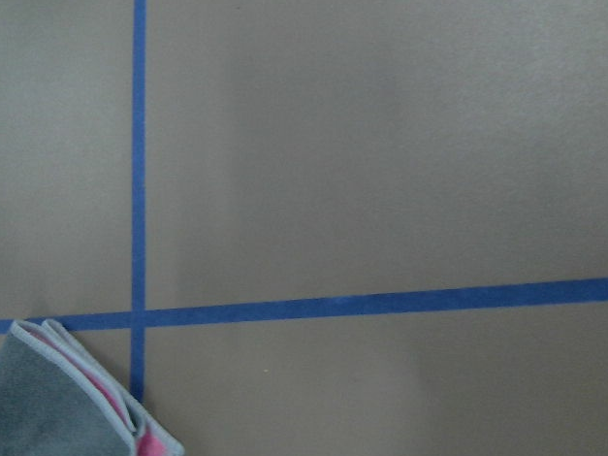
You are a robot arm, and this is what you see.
the depth at the surface at (469, 430)?
A. 8 in B. 4 in
=> A.
What is the true 3D distance from the surface at (153, 295) to the surface at (469, 430)?
A. 24 in B. 7 in C. 13 in
=> B.
What depth does the camera see the surface at (339, 227) at?
A. 9 in B. 5 in
=> A.
Work out how far the surface at (604, 398) is from the camera's viewpoint.
A. 36 in B. 7 in C. 3 in D. 16 in
=> B.
